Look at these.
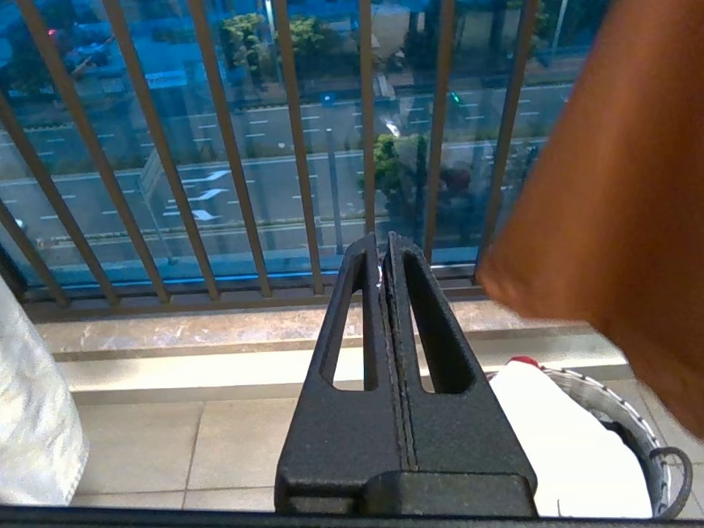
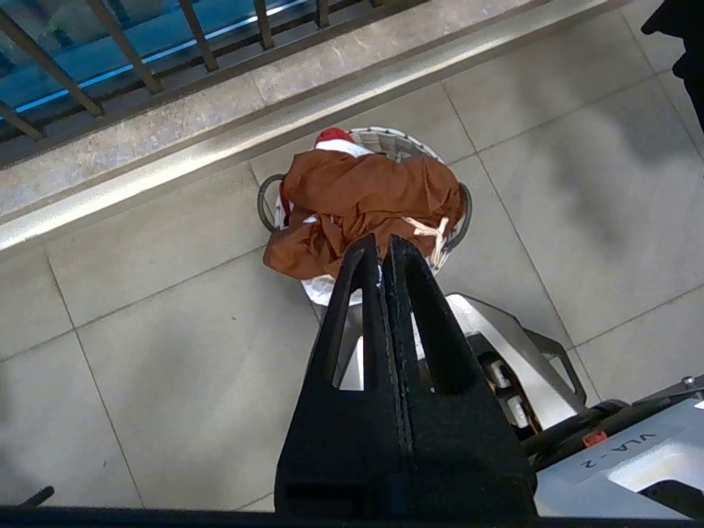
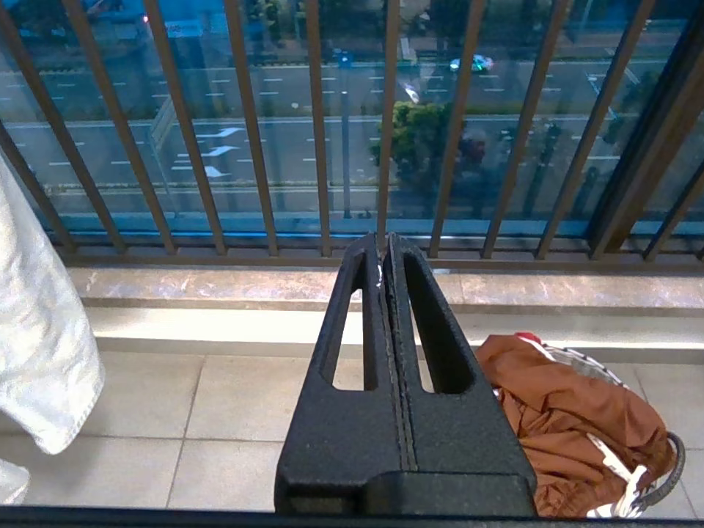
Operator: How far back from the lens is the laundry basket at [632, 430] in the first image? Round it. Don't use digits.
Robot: ninety-one centimetres
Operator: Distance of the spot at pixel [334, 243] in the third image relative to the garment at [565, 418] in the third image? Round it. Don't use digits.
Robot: sixty-five centimetres
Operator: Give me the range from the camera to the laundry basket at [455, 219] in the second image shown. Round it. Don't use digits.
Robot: ninety-eight centimetres
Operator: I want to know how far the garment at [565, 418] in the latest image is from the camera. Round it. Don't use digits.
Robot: eighty centimetres
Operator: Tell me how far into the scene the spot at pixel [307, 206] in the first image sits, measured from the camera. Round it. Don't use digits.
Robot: one hundred three centimetres
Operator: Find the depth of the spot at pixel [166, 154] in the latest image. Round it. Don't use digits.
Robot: one hundred one centimetres
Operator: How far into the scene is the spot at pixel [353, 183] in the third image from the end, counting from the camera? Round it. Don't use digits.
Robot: one hundred one centimetres
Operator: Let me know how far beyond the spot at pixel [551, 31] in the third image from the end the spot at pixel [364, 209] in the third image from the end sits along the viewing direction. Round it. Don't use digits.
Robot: twenty-five centimetres
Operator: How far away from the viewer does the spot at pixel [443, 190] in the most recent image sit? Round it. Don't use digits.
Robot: one hundred five centimetres
